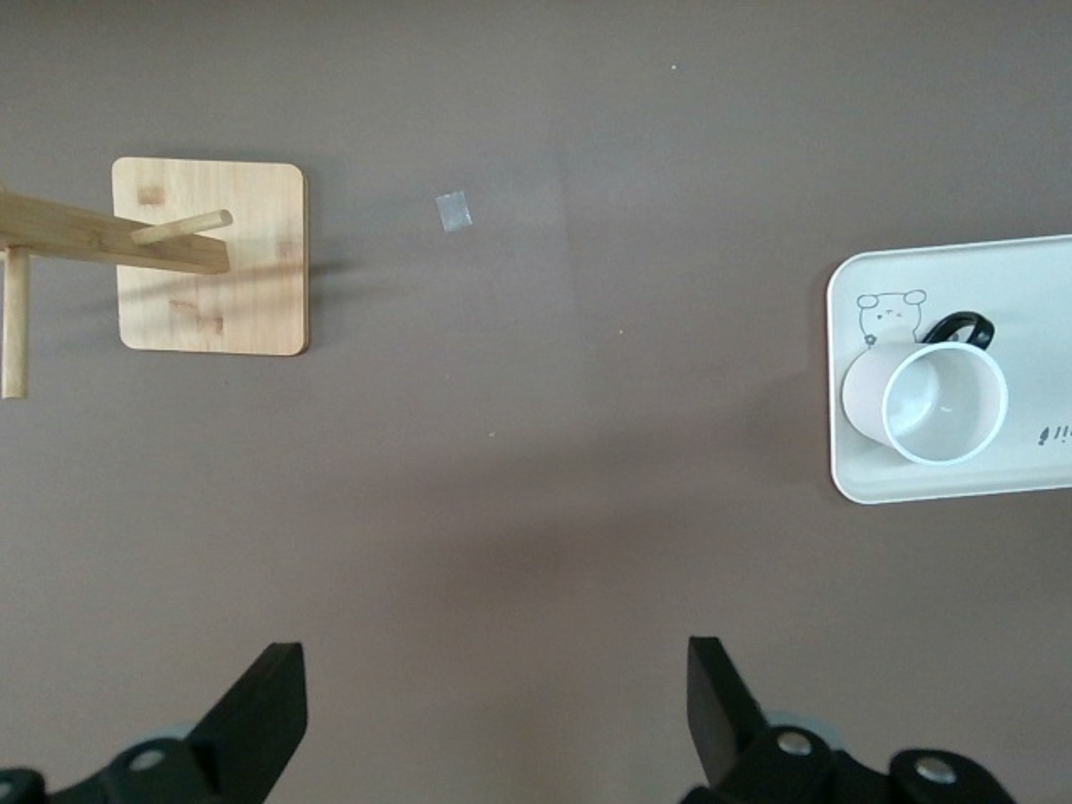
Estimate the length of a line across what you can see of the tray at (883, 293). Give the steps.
Actual span ≈ 22.1 cm
Opposite edges: (948, 247), (955, 496)
Span in pixels = √((955 − 948)² + (496 − 247)²) = 249 px
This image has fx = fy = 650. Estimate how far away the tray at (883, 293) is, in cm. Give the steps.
Depth = focal length × actual span / span in pixels = 650 × 22.1 / 249 = 57.7 cm
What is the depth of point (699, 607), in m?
0.60
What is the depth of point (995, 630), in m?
0.60
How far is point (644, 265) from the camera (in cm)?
55.5
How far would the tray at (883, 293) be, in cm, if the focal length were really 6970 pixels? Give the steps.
Depth = focal length × actual span / span in pixels = 6970 × 22.1 / 249 = 618.6 cm
